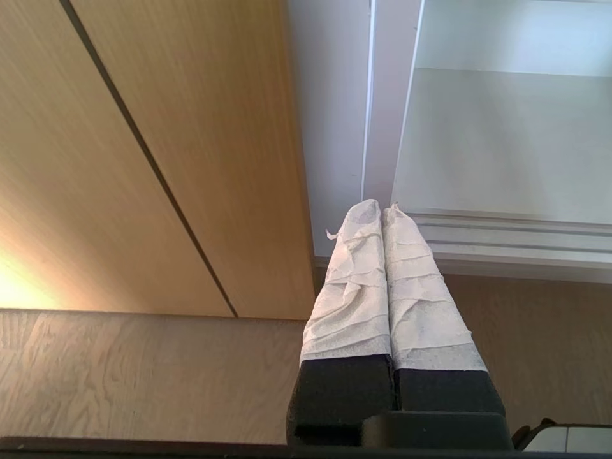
From the viewpoint of this photo, pixel (294,189) is 18.4in away.
Of pixel (291,230) and pixel (206,136), the one sitting further away is pixel (291,230).
From the viewpoint of this photo, pixel (515,363) is 29.3in away.
In this image, the depth of pixel (454,261) is roughly 32.2in.
The camera sees pixel (480,173) at a depth of 35.6in.
Measured in 3D, the distance from pixel (74,332) to pixel (515,363) is 32.9in.
